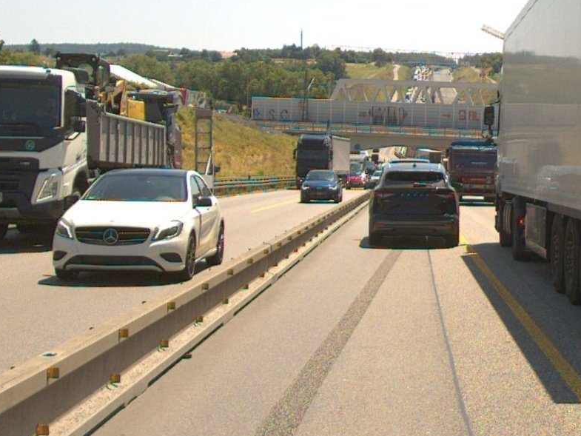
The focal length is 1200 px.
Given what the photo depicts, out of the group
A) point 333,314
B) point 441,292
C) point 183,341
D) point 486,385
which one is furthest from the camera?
point 441,292

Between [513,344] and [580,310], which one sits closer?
[513,344]

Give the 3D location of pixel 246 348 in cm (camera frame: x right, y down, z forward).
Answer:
(-36, 104, 1017)

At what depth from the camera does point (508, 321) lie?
11.8 meters

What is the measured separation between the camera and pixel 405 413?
7.56 meters

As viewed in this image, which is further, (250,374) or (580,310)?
(580,310)

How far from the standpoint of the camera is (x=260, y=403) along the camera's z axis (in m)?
7.85

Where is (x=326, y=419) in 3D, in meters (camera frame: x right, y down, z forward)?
(0.22, 1.16, 7.33)

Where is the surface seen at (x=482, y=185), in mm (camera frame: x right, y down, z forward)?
(8530, -1361, 52765)

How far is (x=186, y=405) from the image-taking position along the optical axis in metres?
7.87

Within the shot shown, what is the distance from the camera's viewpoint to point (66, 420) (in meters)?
6.61

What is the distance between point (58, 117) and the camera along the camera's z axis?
76.3 ft

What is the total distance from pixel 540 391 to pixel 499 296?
6.16 meters

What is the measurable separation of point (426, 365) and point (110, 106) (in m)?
16.7

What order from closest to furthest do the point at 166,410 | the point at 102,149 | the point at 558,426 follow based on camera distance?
the point at 558,426, the point at 166,410, the point at 102,149

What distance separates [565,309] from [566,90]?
261 centimetres

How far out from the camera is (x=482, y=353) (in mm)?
9781

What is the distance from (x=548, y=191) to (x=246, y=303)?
15.9ft

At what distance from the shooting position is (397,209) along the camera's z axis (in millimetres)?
22844

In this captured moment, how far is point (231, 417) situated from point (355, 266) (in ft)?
37.1

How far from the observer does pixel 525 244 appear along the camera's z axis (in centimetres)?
1935

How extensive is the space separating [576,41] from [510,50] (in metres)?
9.04
